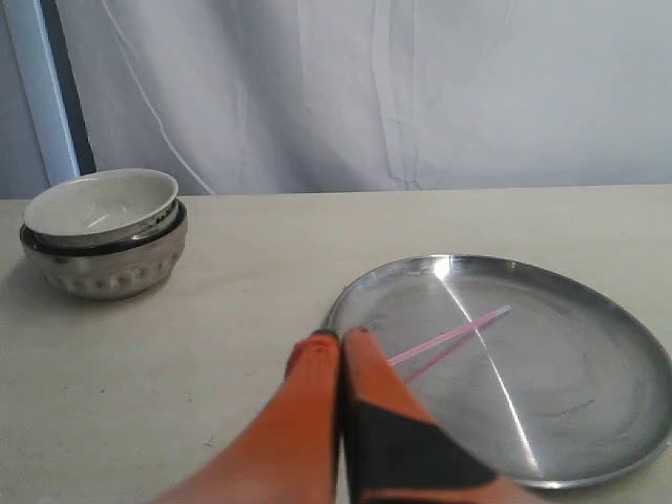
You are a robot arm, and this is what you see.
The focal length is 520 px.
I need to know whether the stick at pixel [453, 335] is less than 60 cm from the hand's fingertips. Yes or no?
yes
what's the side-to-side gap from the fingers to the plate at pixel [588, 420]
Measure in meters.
0.171 m to the right
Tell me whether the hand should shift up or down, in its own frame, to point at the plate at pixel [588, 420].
down
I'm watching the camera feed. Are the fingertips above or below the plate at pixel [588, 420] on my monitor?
above
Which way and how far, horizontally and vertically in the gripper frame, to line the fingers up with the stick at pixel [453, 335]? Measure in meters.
0.098 m to the right; 0.165 m down
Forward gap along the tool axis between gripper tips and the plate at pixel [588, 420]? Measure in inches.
about 7.3 in
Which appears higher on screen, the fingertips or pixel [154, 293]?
pixel [154, 293]
